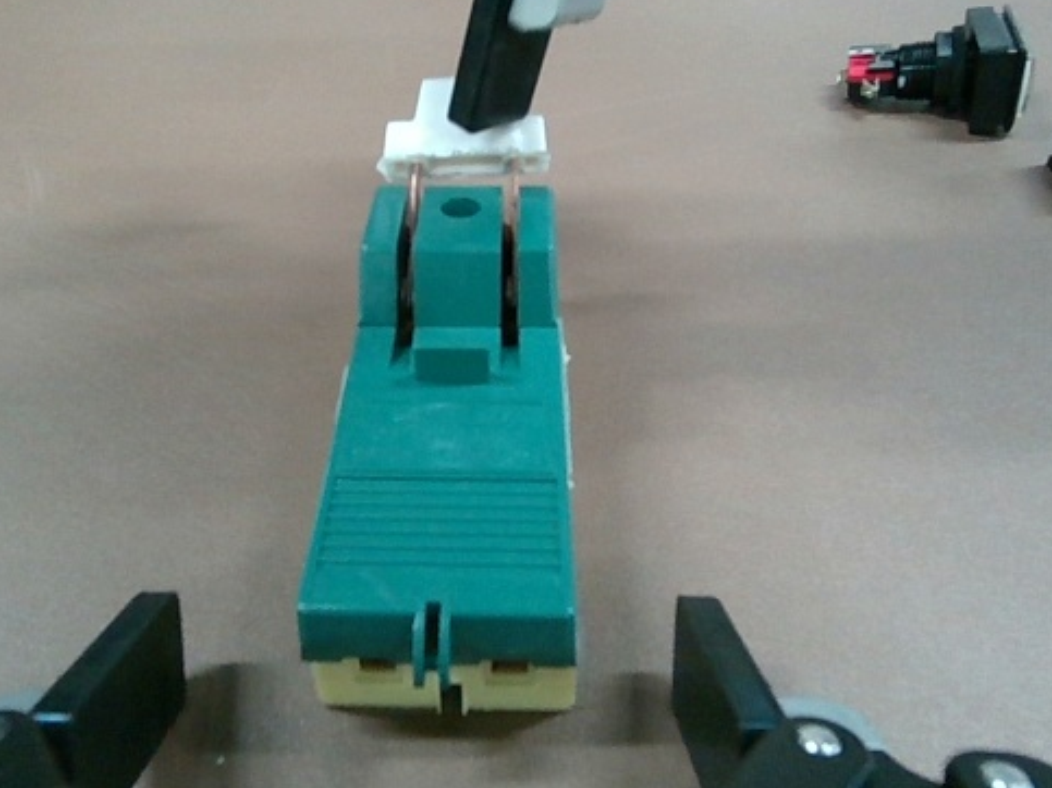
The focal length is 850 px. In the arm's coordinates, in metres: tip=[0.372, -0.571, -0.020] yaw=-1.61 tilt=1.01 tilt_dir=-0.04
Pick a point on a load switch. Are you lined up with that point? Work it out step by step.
Load switch: pixel (441, 475)
Where the gripper would land if it went straight down: (426, 648)
Gap right in the image ≈ 0.005 m
Gap up in the image ≈ 0.009 m
Image right, in the arm's axes = (cos(yaw), sin(yaw)) = (cos(-1.61), sin(-1.61)) = (-0.039, -0.999)
Image up, in the arm's axes = (-sin(yaw), cos(yaw)) = (0.999, -0.039)
Move = gap right × image right + gap up × image up = 0.005 × (-0.039, -0.999) + 0.009 × (0.999, -0.039) = (0.009, -0.005) m
Goal = tip + move = (0.372, -0.571) + (0.009, -0.005) = (0.381, -0.576) m
Distance to move = √(0.009² + (-0.005)²) = 0.010 m
Lined up (within 0.02 m)? 0.010 < 0.02, so yes
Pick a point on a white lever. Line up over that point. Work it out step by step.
White lever: pixel (462, 133)
Where the gripper would land if it went straight down: (426, 648)
Gap right in the image ≈ 0.008 m
Gap up in the image ≈ 0.101 m
Image right, in the arm's axes = (cos(yaw), sin(yaw)) = (cos(-1.61), sin(-1.61)) = (-0.039, -0.999)
Image up, in the arm's axes = (-sin(yaw), cos(yaw)) = (0.999, -0.039)
Move = gap right × image right + gap up × image up = 0.008 × (-0.039, -0.999) + 0.101 × (0.999, -0.039) = (0.101, -0.012) m
Goal = tip + move = (0.372, -0.571) + (0.101, -0.012) = (0.473, -0.583) m
Distance to move = √(0.101² + (-0.012)²) = 0.102 m
Lined up to begin with (within 0.02 m)? 0.102 ≥ 0.02, so no
